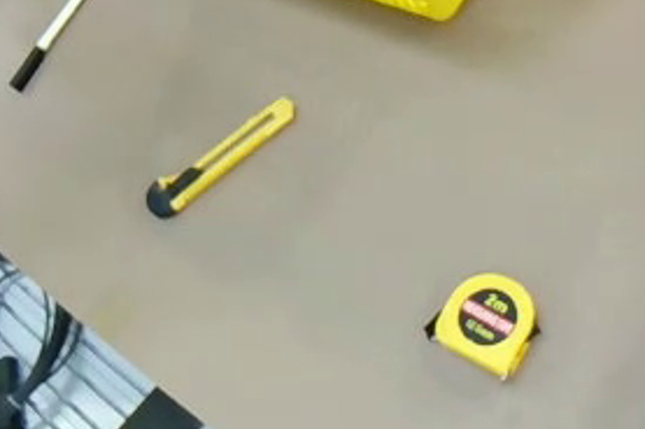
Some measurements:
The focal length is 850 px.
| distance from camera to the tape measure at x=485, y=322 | 53.5cm |
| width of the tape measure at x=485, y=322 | 6.0cm |
